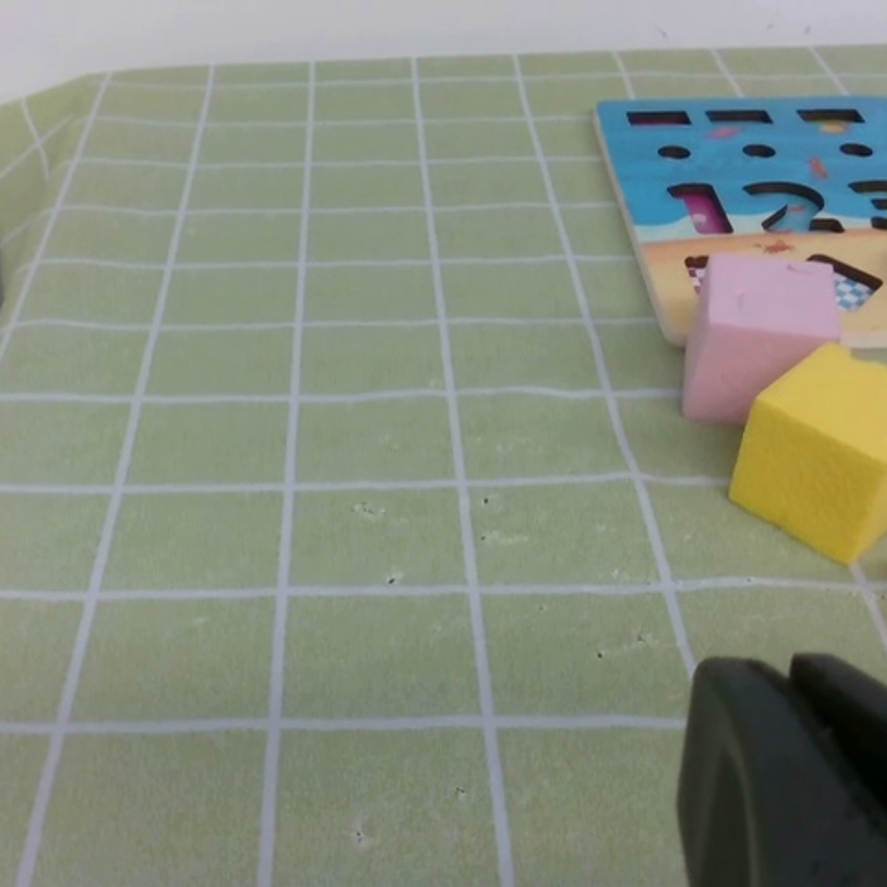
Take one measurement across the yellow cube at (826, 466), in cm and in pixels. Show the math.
Actual span ≈ 5.1 cm
Opposite edges: (793, 534), (878, 364)
Span in the image = √((878 - 793)² + (534 - 364)²) = 190 px
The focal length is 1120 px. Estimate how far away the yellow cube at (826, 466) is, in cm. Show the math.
Depth = focal length × actual span / span in the image = 1120 × 5.1 / 190 = 30.1 cm
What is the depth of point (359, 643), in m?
0.280
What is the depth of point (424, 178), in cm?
48.2
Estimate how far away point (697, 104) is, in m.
0.522
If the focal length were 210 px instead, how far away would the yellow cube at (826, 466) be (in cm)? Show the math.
Depth = focal length × actual span / span in the image = 210 × 5.1 / 190 = 5.6 cm
